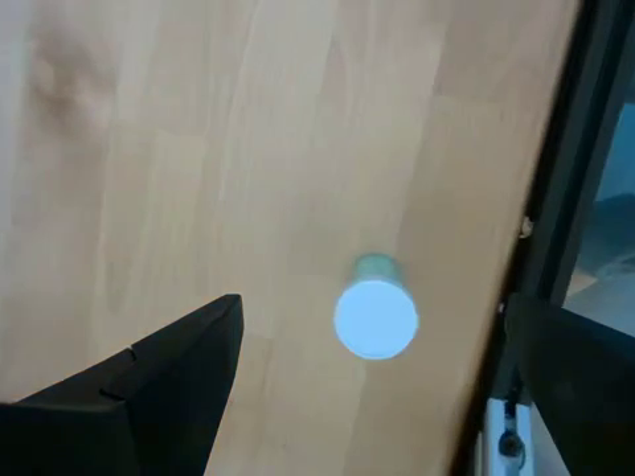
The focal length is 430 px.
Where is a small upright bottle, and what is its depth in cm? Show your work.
Position in the image: (377, 317)
Endpoints: (335, 306), (416, 306)
Size in the image = 416 - 335 = 81 px
Real size ≈ 2.5 cm
Depth = focal length · real size / size in the image = 430 · 2.5 / 81 = 13.3 cm
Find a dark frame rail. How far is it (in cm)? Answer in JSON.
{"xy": [560, 198], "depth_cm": 18.3}
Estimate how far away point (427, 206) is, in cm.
19.2
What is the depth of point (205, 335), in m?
0.081
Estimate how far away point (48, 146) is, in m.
0.206
